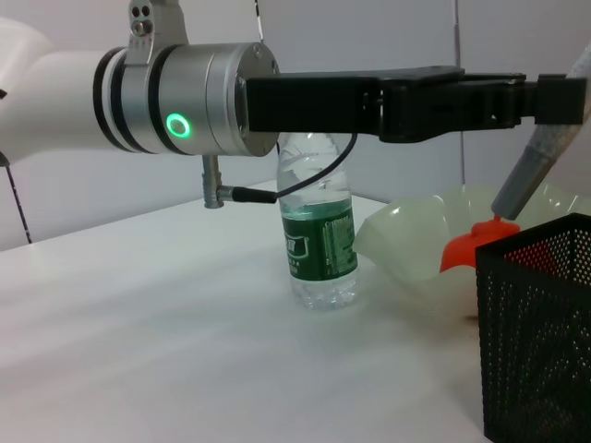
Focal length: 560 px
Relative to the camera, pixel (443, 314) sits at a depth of 16.7 in.
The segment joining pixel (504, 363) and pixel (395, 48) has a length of 18.2 in.
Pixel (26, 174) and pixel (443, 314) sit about 23.8 in from each other.
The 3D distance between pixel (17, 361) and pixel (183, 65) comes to 12.1 in.
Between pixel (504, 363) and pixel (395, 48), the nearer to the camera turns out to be pixel (504, 363).
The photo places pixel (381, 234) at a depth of 20.0 in.
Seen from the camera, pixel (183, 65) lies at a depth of 11.2 in.
